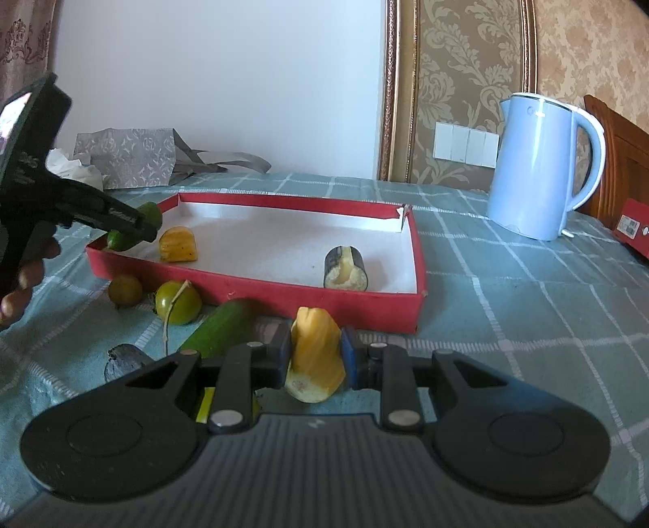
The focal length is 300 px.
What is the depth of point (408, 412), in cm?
5.8
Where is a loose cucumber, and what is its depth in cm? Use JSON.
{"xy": [223, 331], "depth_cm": 16.9}
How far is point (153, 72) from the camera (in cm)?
70.3
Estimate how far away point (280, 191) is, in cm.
51.9
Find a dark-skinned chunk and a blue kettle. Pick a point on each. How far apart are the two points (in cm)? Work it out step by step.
Dark-skinned chunk: at (346, 268), depth: about 22.8 cm
Blue kettle: at (540, 171), depth: about 36.4 cm
Difference in the image plane: about 35.9 cm
Depth difference = 36.4 - 22.8 = 13.6 cm
Straight-line distance = sqrt(difference in the image plane^2 + depth difference^2) = sqrt(35.9^2 + 13.6^2) = 38.4 cm
